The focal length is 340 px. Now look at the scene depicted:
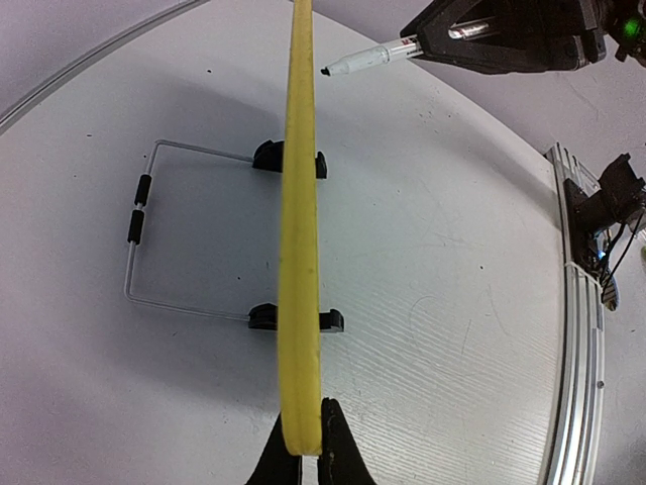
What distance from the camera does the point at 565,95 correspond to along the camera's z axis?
0.492m

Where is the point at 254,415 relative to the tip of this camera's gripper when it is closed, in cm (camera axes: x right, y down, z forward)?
(-4.4, 7.9, 13.1)

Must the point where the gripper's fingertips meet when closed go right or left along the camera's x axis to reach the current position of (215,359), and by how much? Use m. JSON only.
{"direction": "left", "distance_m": 0.074}

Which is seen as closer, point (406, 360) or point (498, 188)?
point (406, 360)

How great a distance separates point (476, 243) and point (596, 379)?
264 mm

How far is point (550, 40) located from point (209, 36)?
0.445 meters

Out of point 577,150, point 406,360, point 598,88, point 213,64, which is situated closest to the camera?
point 406,360

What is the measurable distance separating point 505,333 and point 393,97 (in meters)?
0.359

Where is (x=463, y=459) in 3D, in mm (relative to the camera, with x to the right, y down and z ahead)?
(136, 203, 248)

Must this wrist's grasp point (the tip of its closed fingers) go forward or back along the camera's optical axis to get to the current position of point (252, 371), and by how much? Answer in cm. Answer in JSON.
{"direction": "forward", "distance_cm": 14.8}

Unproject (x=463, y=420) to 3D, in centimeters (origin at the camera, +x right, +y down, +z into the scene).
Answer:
(13.8, 17.1, 26.7)

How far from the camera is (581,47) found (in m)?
0.127

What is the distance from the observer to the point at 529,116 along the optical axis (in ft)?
1.843

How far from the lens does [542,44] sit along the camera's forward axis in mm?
138

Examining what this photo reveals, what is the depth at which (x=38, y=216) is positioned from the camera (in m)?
0.238

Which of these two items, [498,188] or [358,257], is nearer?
[358,257]

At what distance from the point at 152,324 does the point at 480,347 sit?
30.5 centimetres

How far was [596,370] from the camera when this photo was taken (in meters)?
0.331

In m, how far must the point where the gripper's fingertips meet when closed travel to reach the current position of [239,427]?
0.160

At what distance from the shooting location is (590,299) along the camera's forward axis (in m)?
0.394

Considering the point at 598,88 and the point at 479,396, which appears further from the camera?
the point at 598,88

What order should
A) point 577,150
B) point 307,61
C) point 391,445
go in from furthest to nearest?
point 577,150 → point 391,445 → point 307,61

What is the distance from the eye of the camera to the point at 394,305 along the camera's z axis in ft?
1.002

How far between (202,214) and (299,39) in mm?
231

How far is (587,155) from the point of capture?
0.554m

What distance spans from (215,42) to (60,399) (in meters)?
0.462

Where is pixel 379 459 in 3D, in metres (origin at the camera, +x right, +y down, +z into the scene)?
(0.052, 0.178, 0.232)
